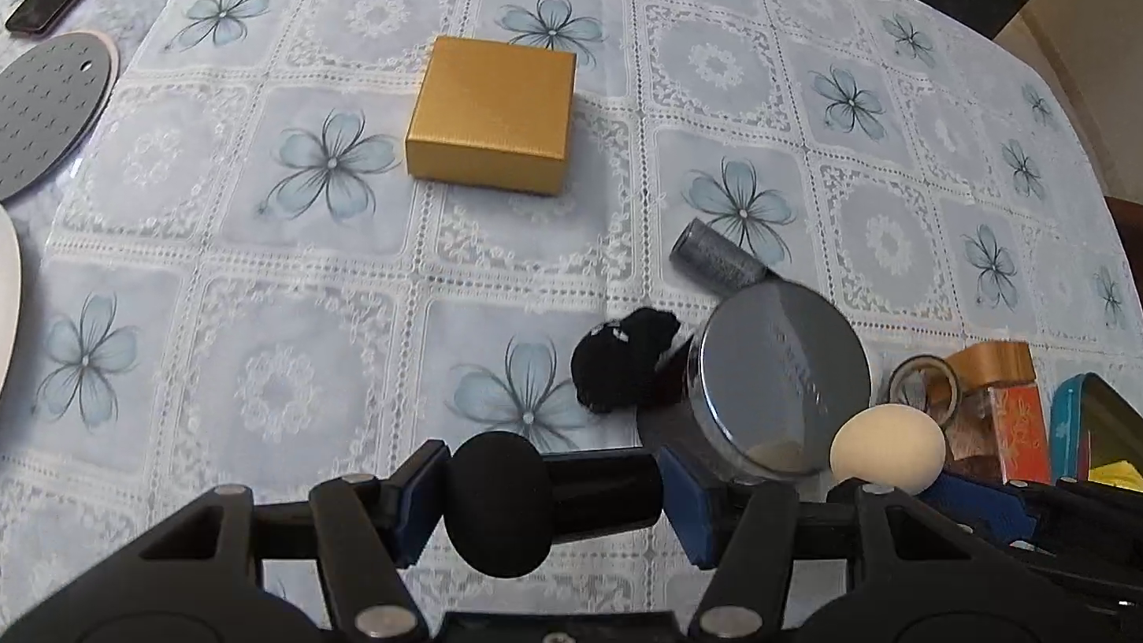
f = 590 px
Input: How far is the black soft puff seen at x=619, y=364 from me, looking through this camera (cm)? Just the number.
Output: 27.4
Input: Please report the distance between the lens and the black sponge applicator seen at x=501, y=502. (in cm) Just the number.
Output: 13.2
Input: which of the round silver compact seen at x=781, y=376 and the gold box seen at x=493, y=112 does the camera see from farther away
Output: gold box
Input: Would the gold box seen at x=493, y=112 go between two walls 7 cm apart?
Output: No
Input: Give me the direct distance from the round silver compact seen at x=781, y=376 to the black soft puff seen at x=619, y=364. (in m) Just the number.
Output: 0.082
